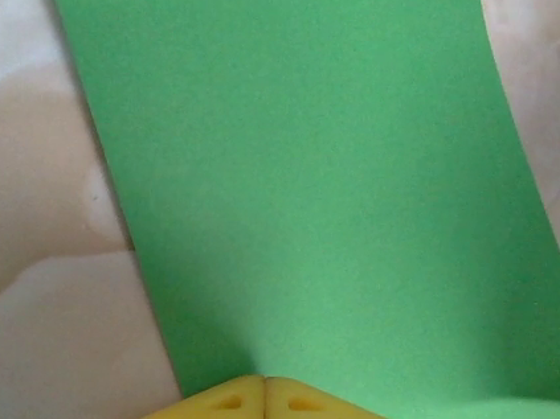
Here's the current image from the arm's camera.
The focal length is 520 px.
Input: Depth to the surface at (158, 85), please.
Output: 7.9 cm.
Input: For this image, determine the depth of the surface at (520, 4).
Output: 13.5 cm.
Input: Report the depth value at the surface at (261, 46).
Output: 8.9 cm.
Input: How far is the surface at (283, 225) from where the picture was taken?
Output: 9.5 cm.
Input: Please compute the straight-line distance between the surface at (520, 4) and the surface at (158, 85).
Output: 10.3 cm.
Input: Compute the norm of the vector from the surface at (261, 46) to the surface at (558, 155).
Output: 10.6 cm.
Input: Judge whether the surface at (264, 413) lies more than 4 cm away from the camera.
Output: Yes.
